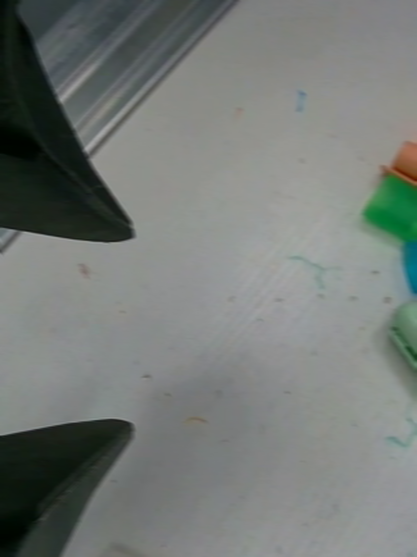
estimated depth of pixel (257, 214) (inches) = 10.8
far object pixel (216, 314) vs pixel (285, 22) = pixel (285, 22)
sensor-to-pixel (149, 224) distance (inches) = 11.0
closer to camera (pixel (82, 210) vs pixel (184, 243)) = pixel (82, 210)
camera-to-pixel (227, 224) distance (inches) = 10.8
